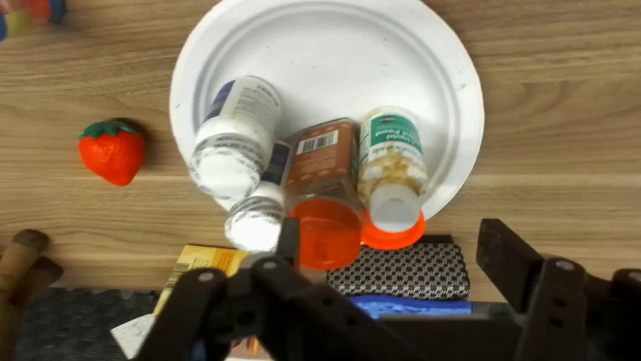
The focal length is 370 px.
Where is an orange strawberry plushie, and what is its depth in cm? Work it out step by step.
Location: (112, 152)
Edges: (96, 174), (127, 124)
Size in the image = sqrt((127 - 96)**2 + (174 - 124)**2) = 59 px
Real size ~ 4.4 cm
Distance = focal length * real size / size in the image = 370 * 4.4 / 59 = 27.6 cm
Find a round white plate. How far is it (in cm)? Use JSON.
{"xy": [325, 50], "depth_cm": 24.1}
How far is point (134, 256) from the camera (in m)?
0.402
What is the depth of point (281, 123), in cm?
27.8
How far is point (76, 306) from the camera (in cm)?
45.5
